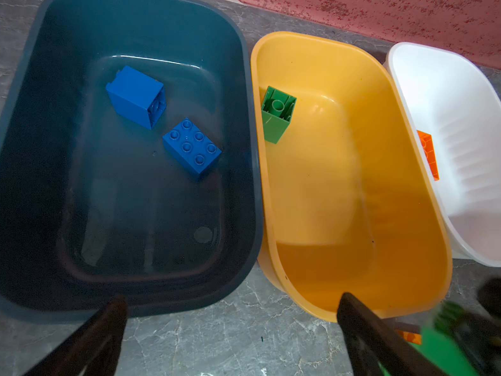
### With respect to the green brick at pixel (278, 102), does a leftward slide of the gripper in the camera image move it away from it or toward it?
(A) toward it
(B) away from it
(B)

### Using clock directions with 12 straight ahead, is the teal container at pixel (93, 220) nearer 9 o'clock or 3 o'clock for someone behind the camera facing the same way?
(A) 3 o'clock
(B) 9 o'clock
(B)

### As a diptych made by cutting this image in two, which panel omits the part of the teal container at pixel (93, 220), left or right?
(A) right
(B) left
(A)

